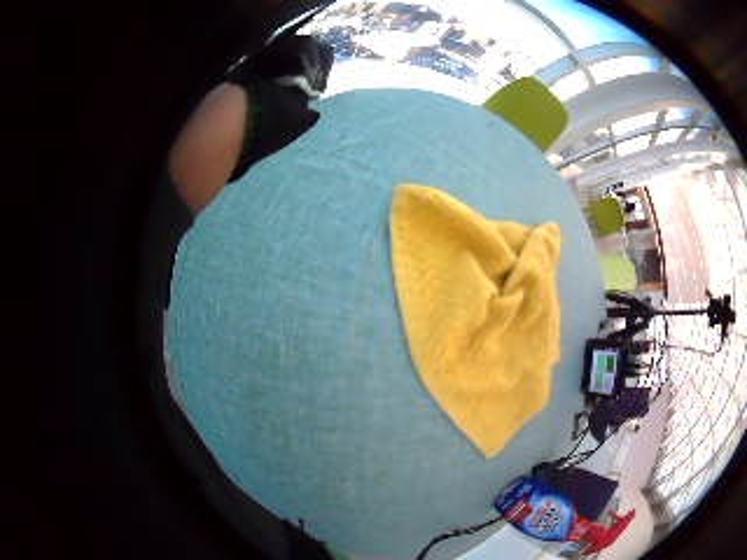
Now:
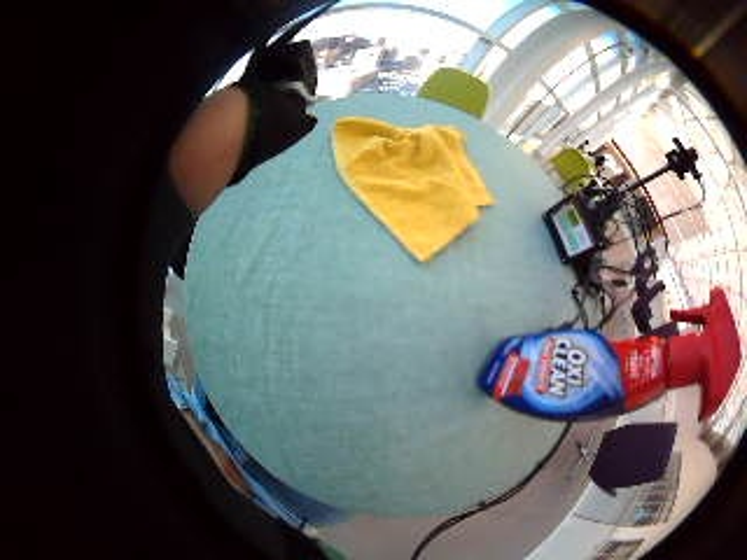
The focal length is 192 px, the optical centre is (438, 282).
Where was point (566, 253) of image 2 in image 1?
[588, 384]
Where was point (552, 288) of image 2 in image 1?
[565, 420]
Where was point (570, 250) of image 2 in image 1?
[593, 387]
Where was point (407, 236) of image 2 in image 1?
[482, 442]
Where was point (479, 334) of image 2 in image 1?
[503, 480]
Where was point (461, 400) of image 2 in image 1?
[477, 511]
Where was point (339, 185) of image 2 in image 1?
[411, 386]
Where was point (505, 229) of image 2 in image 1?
[557, 387]
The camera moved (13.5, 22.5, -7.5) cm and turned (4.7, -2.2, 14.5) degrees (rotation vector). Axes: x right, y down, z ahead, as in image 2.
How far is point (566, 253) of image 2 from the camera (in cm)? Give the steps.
Same point in image 1: (588, 384)
Lens distortion: too large to triangulate
Depth by eye ≈ 34.3 cm
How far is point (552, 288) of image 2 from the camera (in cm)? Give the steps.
Same point in image 1: (565, 420)
Lens distortion: too large to triangulate
Depth by eye ≈ 31.1 cm
